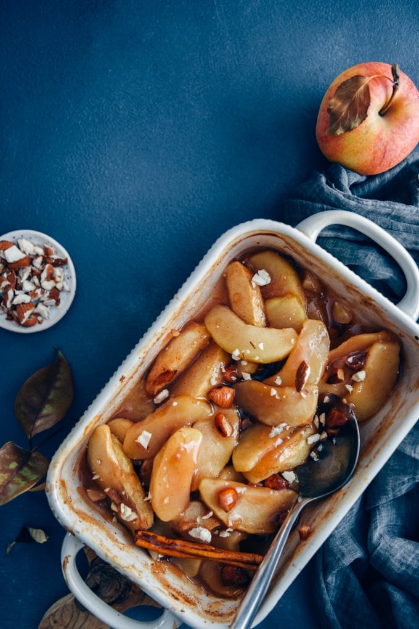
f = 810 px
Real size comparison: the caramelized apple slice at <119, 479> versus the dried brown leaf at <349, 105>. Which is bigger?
caramelized apple slice

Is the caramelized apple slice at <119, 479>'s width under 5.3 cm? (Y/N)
Y

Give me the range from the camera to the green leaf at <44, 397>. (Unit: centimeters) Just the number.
56.7

